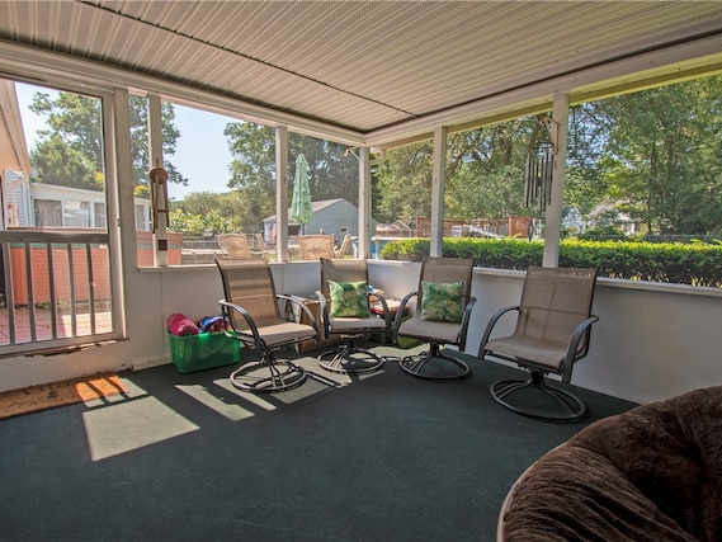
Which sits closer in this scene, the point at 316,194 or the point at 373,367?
the point at 373,367

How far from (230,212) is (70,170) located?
1650 millimetres

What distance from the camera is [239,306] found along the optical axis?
3.23 metres

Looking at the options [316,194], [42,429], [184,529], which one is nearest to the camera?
[184,529]

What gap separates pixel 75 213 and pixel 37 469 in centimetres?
214

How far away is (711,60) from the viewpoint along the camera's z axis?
281 centimetres

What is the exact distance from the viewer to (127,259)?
3397 mm

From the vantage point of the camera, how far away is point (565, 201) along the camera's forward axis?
11.6ft

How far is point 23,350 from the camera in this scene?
296 centimetres

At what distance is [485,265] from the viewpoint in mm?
4197

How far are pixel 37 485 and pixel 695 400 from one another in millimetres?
2740

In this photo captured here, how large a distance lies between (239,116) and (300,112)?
0.70m

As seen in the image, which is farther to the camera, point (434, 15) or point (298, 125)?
point (298, 125)

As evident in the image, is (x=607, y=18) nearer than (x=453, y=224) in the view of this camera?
Yes

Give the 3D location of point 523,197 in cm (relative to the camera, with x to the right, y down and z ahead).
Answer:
(161, -73, 391)

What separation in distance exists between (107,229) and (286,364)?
2050mm

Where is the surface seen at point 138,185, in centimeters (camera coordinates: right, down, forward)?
(-212, -81, 358)

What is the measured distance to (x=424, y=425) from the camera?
260cm

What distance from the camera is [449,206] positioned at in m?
4.53

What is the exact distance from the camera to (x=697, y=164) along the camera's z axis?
3.01 meters

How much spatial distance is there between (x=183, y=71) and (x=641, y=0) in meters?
3.30

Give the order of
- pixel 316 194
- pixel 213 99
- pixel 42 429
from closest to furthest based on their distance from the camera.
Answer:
pixel 42 429 < pixel 213 99 < pixel 316 194

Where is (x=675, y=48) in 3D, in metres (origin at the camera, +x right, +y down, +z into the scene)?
(2.22, -1.57, 2.81)
